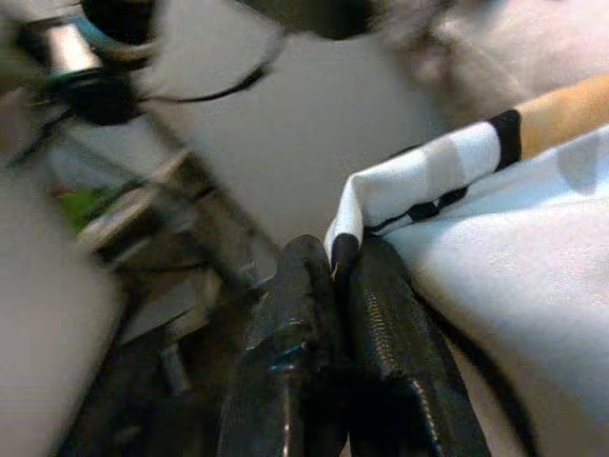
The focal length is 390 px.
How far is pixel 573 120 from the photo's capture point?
0.09 meters

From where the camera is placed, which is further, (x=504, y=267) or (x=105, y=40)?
(x=105, y=40)

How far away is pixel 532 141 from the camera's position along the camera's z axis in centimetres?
9.3

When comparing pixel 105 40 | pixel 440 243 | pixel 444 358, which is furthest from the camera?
pixel 105 40

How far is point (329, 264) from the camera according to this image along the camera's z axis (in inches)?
3.06

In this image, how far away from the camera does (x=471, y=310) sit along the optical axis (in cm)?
7.6

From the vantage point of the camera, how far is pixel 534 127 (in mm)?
93

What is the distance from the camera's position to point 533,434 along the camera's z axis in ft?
0.24

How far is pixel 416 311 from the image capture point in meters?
0.06

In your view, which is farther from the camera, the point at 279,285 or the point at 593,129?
the point at 593,129

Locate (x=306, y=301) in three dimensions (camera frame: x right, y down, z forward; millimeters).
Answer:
(1, 13, 64)

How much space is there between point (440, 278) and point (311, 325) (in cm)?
3.5

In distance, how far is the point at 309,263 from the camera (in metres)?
0.07

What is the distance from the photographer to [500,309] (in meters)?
0.07

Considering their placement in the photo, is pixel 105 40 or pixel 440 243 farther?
pixel 105 40

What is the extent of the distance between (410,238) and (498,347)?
29mm

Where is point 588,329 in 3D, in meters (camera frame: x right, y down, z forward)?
(0.046, 0.017, 0.060)

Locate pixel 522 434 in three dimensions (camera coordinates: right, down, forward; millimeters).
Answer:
(44, 42, 74)

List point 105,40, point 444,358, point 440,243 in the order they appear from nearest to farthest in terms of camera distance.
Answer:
point 444,358, point 440,243, point 105,40

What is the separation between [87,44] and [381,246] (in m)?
0.31

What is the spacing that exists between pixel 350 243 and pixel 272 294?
2.0 centimetres
